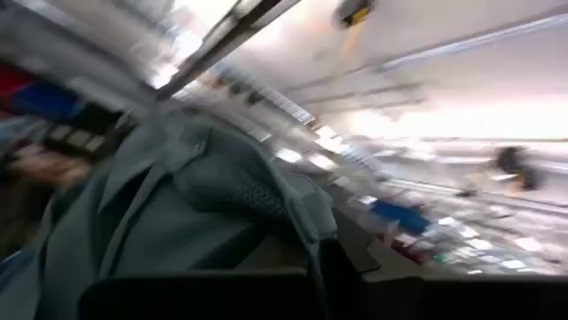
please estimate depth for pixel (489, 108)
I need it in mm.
I'd say 2510 millimeters.
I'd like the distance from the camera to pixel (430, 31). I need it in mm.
That's 2106 millimeters.
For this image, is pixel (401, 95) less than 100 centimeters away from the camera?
No
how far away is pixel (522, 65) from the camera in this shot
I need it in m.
2.05 meters.
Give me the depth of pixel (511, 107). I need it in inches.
Approximately 94 inches.
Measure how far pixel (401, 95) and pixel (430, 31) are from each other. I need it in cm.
About 78 centimeters apart.
